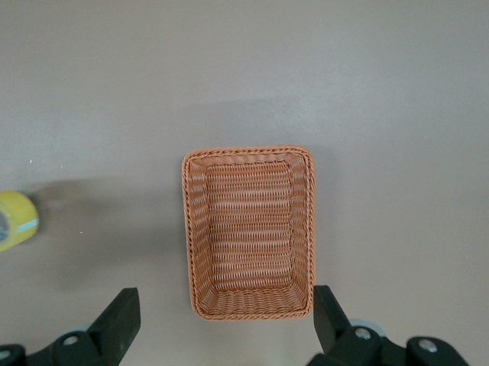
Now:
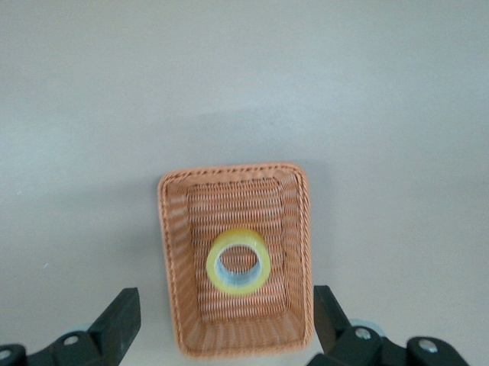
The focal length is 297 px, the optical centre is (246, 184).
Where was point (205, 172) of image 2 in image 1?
[223, 152]
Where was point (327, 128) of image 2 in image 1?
[334, 117]
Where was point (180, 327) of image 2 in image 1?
[196, 291]
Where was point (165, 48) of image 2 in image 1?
[192, 43]
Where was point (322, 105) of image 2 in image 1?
[330, 96]
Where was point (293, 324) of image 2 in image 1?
[298, 295]
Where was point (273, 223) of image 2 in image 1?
[283, 203]
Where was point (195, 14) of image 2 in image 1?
[219, 14]
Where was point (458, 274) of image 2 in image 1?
[454, 258]
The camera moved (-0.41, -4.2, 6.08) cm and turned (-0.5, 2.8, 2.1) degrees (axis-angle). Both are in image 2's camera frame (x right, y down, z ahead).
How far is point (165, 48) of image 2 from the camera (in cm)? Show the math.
Match in image 1: (192, 43)
Lens distortion: small
Corrected for the turn = (192, 43) rotated by (0.5, -2.8, -2.1) degrees = (171, 41)
Disparity in y = 41 - 48 = -7 px, too small to triangulate
Estimated depth: about 49.9 cm
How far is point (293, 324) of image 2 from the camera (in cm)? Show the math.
Match in image 1: (298, 295)
Lens distortion: small
Corrected for the turn = (298, 295) rotated by (0.5, -2.8, -2.1) degrees = (287, 290)
Disparity in y = 290 - 324 = -34 px
Pixels from centre = 290 - 184 = 106 px
Depth = (focal length * move down - pixels from centre * move ahead) / disparity = (297 * (-4.2) - 106 * 6.08) / (-34) = (-1247.4 - 644.48) / (-34) = -1891.88 / (-34) = 55.6 cm
